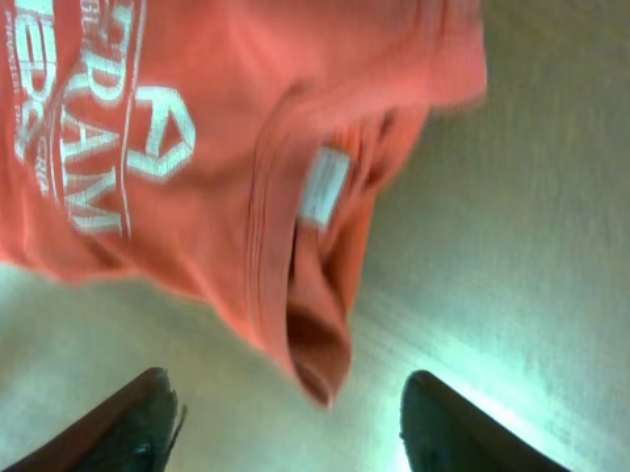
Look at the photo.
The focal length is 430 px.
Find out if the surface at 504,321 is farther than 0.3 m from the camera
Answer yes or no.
No

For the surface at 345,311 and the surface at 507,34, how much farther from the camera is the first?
0.032 m

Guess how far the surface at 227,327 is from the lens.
0.250 m

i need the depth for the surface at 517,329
0.220 m

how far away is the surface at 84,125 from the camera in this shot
0.187 m

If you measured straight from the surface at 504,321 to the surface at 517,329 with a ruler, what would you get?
0.008 m

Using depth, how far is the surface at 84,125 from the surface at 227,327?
0.133 m

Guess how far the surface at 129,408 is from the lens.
0.070 m

